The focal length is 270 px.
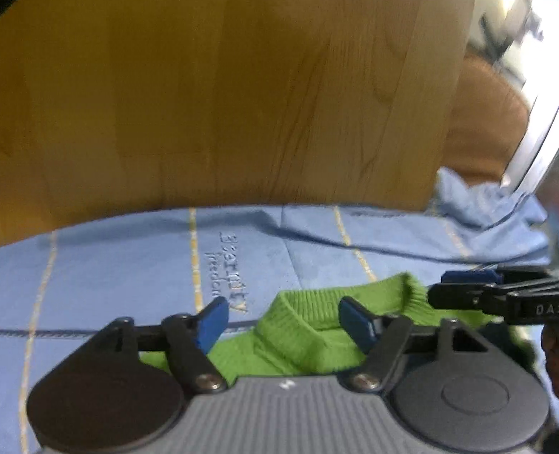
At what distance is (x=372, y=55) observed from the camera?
0.657 ft

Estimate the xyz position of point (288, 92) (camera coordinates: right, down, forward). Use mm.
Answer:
(7, -116, 210)

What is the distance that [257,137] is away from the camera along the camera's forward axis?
0.760 feet

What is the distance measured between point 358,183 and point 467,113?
194 mm

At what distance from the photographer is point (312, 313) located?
174mm

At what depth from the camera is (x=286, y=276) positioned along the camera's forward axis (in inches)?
8.65

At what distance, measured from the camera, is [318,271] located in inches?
8.99

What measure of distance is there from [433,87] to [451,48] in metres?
0.06

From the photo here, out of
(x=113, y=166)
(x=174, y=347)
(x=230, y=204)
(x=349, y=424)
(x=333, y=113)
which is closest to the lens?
(x=349, y=424)

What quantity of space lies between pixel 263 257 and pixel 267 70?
160 millimetres

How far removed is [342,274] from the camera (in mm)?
229

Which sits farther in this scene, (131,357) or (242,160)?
(242,160)

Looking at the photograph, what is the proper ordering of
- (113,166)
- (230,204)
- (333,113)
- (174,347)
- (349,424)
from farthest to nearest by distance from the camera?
1. (230,204)
2. (333,113)
3. (113,166)
4. (174,347)
5. (349,424)

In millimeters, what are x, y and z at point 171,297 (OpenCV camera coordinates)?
(-82, 53, 187)

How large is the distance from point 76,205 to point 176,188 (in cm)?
10.7

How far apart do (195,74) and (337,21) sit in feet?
0.41

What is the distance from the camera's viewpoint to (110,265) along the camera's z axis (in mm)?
197

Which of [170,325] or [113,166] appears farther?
[113,166]

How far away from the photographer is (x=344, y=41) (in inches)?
7.37

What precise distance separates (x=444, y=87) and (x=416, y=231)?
7.05 inches

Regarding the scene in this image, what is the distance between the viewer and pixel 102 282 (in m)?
0.18

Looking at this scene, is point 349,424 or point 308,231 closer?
point 349,424

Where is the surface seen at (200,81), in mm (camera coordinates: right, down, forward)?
(-63, -115, 182)
